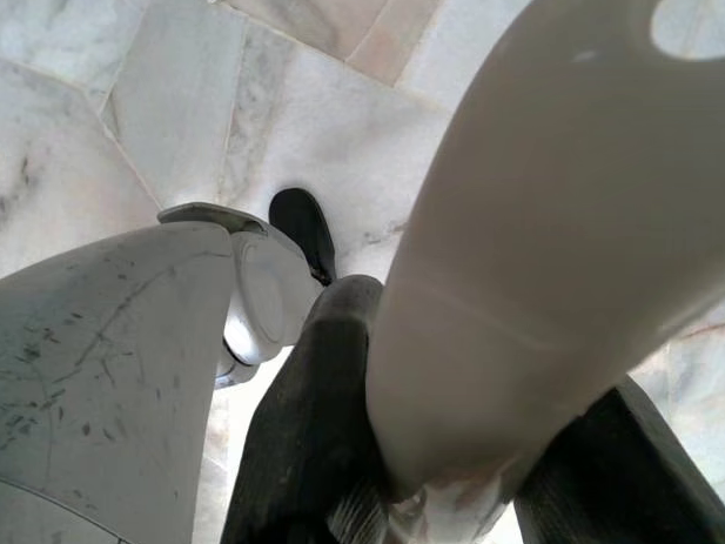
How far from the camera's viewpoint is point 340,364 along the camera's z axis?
0.065m

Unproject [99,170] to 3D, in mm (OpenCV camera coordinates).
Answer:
(-357, -137, 639)

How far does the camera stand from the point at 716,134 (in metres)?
0.064

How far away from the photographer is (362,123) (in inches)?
24.22

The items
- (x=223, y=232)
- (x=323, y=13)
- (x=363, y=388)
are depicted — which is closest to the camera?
(x=363, y=388)

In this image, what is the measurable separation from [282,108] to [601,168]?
1.952 ft

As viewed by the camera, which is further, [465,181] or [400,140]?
[400,140]

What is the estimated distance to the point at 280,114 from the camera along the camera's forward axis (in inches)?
24.22

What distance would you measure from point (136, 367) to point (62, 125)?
641mm

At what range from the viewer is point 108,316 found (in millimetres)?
135

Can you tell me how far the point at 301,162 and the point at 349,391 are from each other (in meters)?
0.595

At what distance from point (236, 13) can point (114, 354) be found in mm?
589

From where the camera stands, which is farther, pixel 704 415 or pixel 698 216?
pixel 704 415

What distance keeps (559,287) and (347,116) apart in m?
0.579

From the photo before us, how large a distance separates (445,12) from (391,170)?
0.674 ft

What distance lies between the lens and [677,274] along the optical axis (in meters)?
0.070

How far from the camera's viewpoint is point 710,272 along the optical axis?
0.070m

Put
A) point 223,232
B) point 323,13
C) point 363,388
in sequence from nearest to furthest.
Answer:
1. point 363,388
2. point 223,232
3. point 323,13

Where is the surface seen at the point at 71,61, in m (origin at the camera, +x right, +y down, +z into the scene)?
(-0.380, -0.274, 0.612)

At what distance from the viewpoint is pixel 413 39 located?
59.3 cm

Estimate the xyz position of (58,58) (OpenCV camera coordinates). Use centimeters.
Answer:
(-39.7, -27.9, 61.2)

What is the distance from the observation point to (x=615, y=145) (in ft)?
0.227

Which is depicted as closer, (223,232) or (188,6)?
(223,232)
